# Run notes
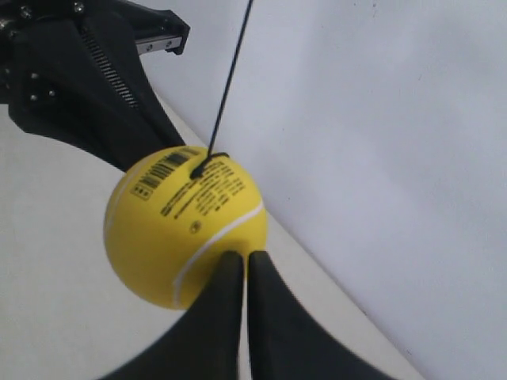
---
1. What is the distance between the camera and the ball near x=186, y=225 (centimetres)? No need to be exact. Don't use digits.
eleven centimetres
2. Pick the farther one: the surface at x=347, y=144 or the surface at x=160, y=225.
the surface at x=347, y=144
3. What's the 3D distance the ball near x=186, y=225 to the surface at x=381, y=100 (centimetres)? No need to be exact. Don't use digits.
twenty-seven centimetres
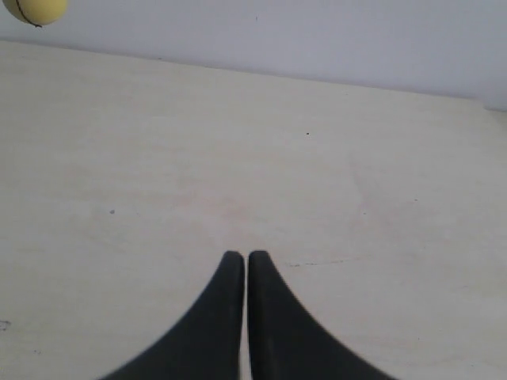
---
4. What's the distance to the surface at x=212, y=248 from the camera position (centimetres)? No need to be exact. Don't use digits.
thirty-four centimetres
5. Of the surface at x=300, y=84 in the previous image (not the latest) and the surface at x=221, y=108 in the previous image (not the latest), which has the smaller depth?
the surface at x=300, y=84 in the previous image (not the latest)
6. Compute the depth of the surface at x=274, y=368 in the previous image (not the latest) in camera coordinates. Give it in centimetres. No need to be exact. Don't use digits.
six centimetres
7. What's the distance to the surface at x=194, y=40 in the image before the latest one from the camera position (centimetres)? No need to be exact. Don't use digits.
fifty-three centimetres
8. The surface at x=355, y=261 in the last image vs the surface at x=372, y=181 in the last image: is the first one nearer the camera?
yes
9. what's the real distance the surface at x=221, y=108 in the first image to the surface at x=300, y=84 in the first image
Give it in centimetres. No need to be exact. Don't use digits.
thirteen centimetres
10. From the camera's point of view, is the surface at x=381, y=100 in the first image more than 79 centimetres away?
no
